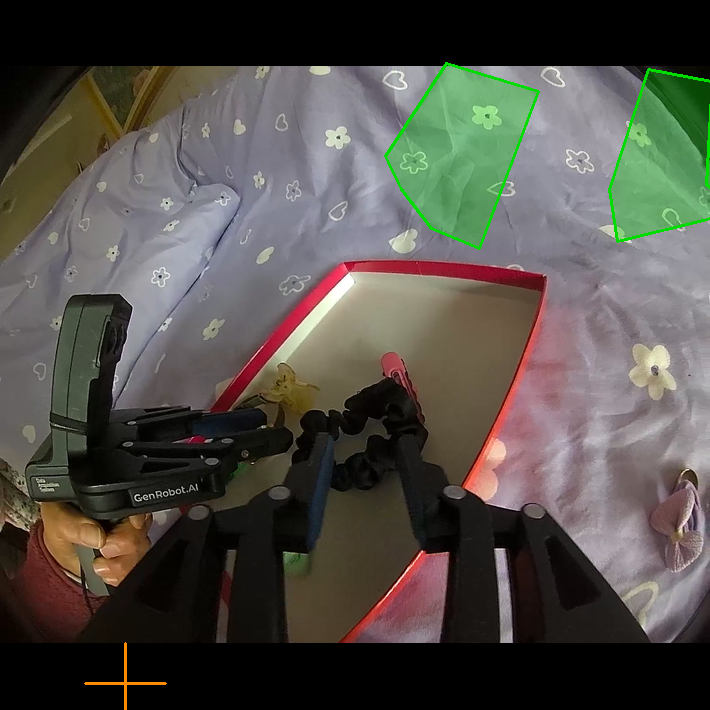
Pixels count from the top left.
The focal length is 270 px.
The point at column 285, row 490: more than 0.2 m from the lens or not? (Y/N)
N.
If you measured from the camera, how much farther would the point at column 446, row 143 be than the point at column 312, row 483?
Relative to the point at column 312, row 483, the point at column 446, row 143 is further back by 0.186 m.
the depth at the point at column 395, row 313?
The distance from the camera to the point at column 395, row 313 is 0.231 m.
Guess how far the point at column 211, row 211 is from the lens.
The point at column 211, row 211 is at a depth of 0.495 m.
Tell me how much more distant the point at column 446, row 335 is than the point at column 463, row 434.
Measured from the camera, the point at column 446, row 335 sits behind the point at column 463, row 434 by 0.050 m.
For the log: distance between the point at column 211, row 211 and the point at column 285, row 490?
The vector from the point at column 211, row 211 to the point at column 285, row 490 has a length of 0.673 m.
